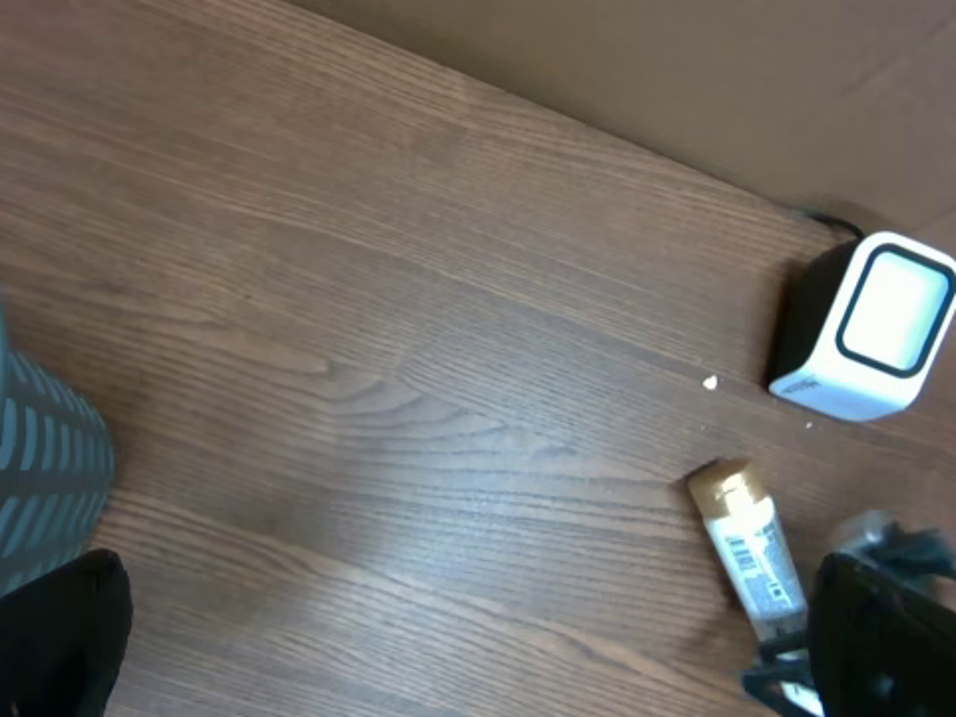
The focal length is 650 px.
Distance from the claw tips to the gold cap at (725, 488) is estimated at 40.1 cm.
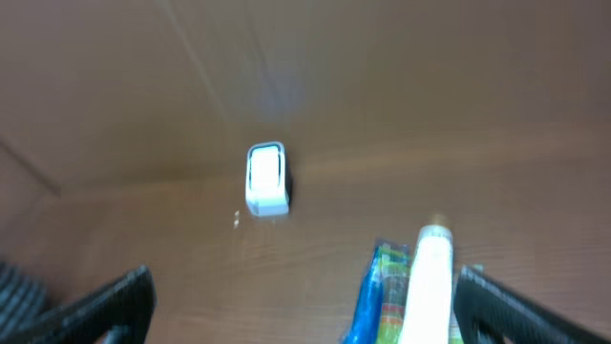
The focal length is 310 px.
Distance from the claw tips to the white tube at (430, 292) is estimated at 39.0 cm.
